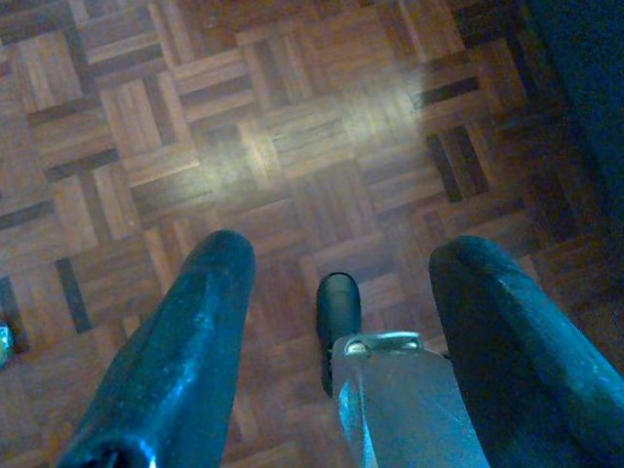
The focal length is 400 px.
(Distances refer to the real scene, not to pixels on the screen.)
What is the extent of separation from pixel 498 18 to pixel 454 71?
13.6 centimetres

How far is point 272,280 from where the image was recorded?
65.8 cm

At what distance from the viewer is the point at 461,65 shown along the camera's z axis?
699 mm

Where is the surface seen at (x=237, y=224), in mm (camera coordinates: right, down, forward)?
(-126, -12, 667)

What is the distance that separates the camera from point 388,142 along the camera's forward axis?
0.682m

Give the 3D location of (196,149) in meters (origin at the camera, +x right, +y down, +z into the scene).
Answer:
(-0.198, -0.141, 0.676)

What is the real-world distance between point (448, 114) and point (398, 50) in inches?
5.69

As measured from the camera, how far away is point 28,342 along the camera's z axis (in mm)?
650

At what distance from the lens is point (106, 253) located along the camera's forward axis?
663 millimetres

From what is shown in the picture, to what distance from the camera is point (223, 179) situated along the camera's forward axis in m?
0.672

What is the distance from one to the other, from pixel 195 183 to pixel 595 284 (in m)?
0.710

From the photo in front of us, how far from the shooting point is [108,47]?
27.20 inches

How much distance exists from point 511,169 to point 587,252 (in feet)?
0.641

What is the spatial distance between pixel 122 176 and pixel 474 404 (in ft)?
2.309

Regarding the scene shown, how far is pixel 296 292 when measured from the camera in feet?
2.162

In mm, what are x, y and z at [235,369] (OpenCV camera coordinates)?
(-15, 27, 78)

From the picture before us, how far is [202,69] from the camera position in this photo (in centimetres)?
68.6
